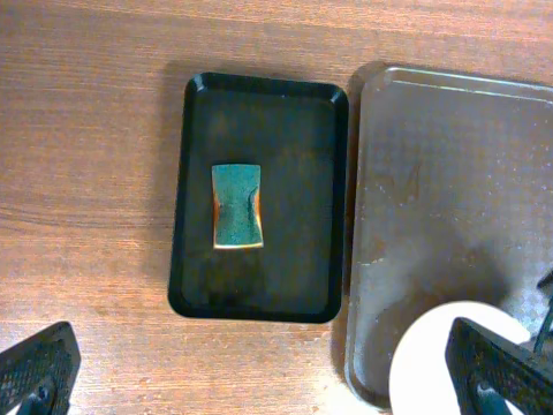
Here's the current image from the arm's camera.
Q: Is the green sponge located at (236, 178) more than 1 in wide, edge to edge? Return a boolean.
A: True
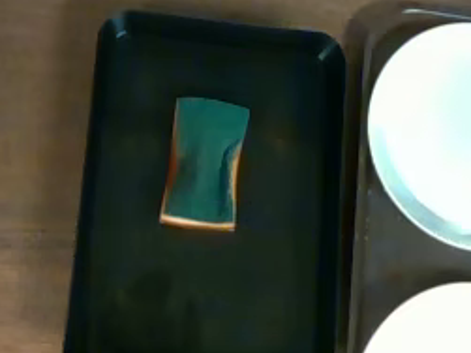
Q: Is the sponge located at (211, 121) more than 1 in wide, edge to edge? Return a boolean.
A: True
